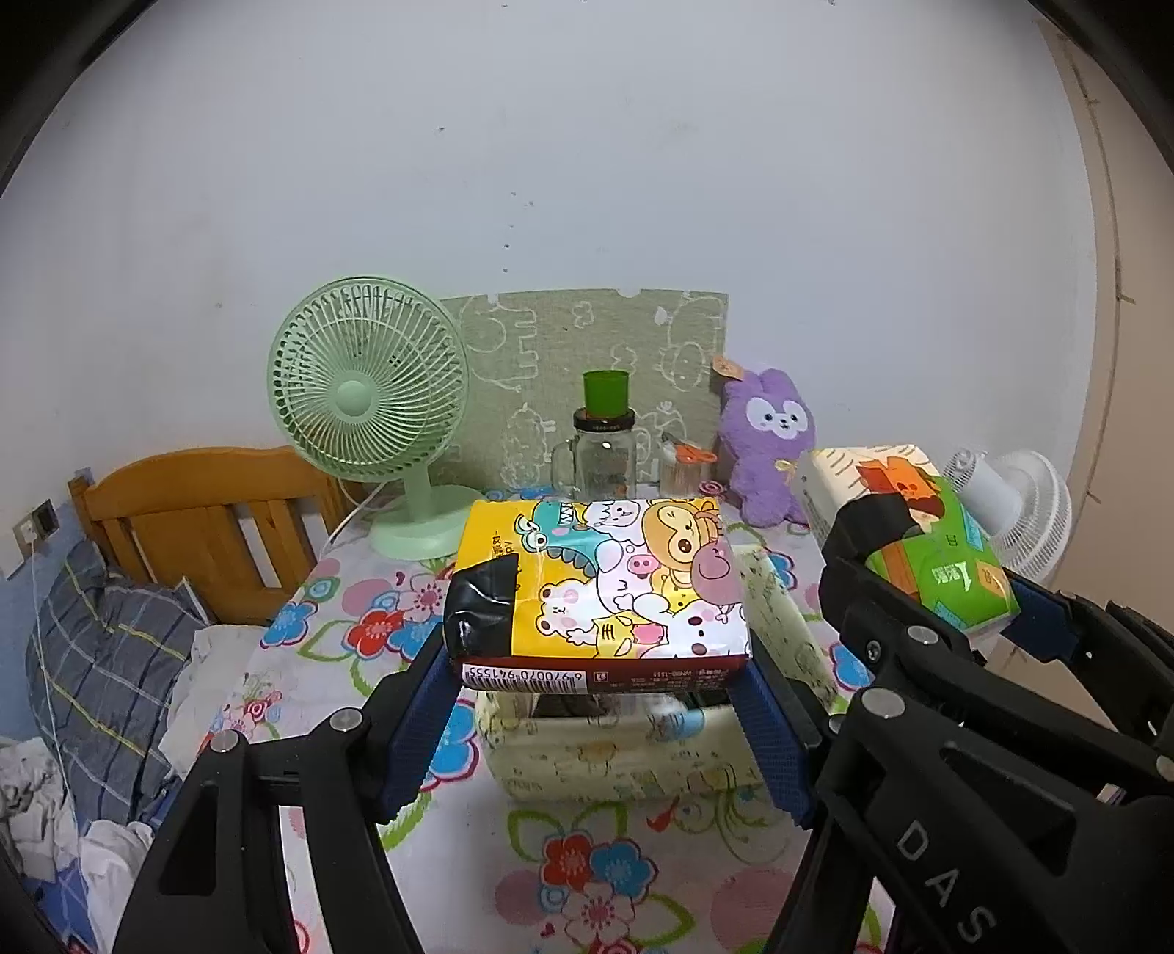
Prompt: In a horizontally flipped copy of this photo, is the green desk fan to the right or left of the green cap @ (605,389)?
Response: Right.

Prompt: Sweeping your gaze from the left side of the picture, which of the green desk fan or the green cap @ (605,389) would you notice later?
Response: The green cap.

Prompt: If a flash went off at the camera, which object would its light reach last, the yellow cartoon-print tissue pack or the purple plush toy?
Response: The purple plush toy.

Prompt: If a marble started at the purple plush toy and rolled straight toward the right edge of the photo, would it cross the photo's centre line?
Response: No.

